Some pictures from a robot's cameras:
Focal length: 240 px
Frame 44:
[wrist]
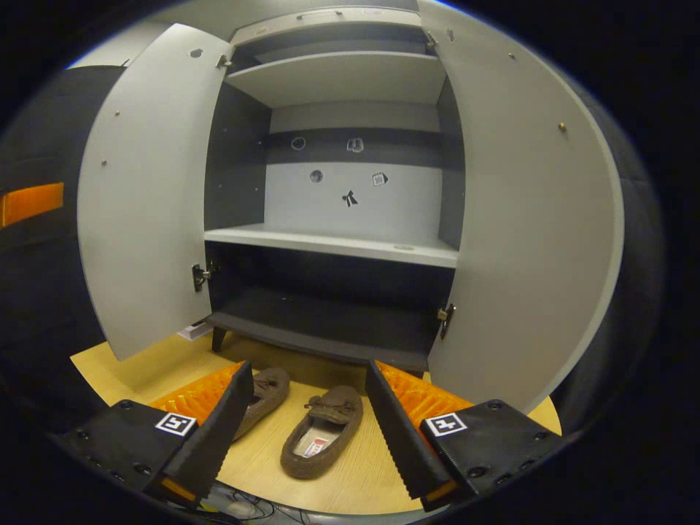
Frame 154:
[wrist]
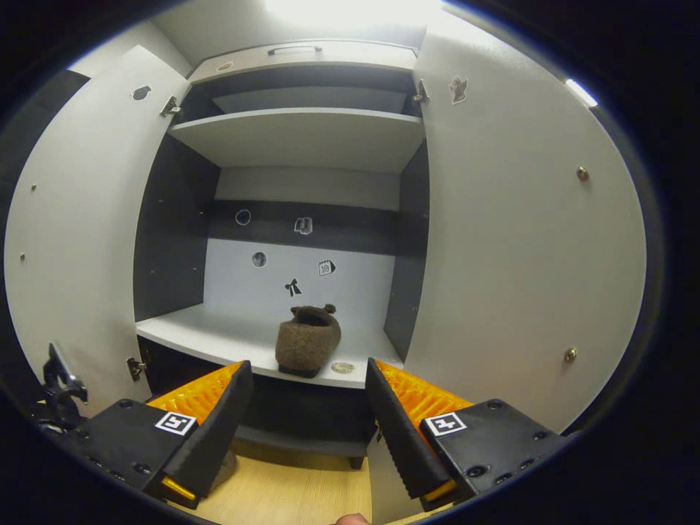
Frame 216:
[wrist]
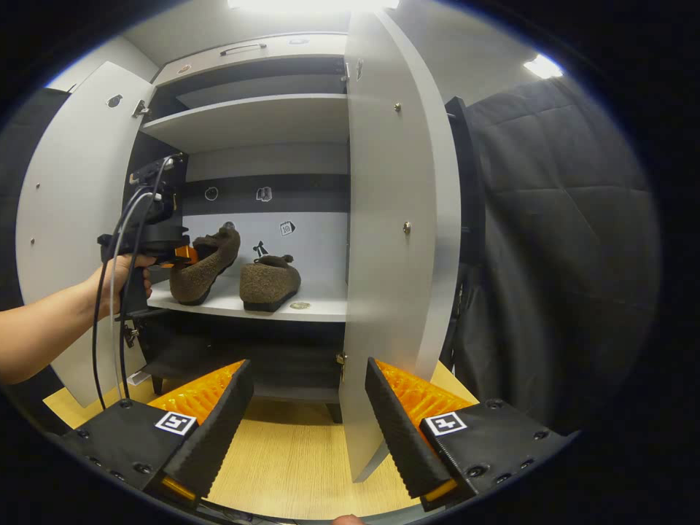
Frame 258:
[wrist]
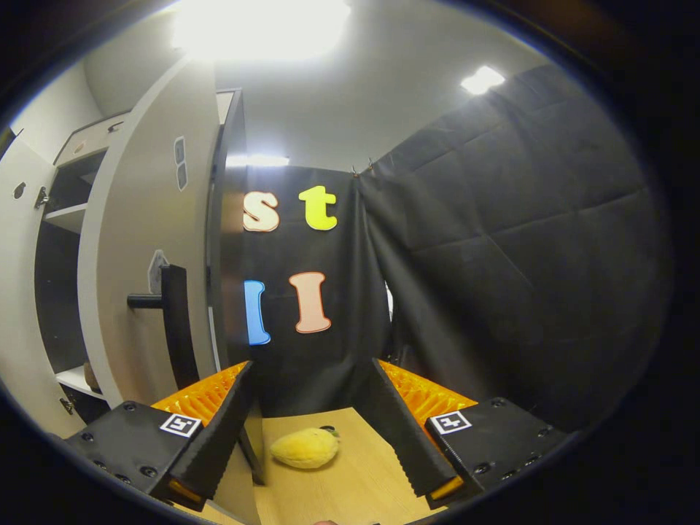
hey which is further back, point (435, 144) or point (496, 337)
Point (435, 144)

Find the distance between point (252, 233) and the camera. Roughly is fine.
102 cm

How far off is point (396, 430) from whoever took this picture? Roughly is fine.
8 cm

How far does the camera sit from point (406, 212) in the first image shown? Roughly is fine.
59 cm

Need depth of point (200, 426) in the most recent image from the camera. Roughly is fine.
5 cm

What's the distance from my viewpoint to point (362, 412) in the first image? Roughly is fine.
31 cm

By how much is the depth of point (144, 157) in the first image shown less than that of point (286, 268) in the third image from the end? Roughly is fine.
33 cm

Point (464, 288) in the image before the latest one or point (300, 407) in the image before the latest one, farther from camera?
Point (464, 288) in the image before the latest one

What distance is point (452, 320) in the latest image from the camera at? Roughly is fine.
76 cm

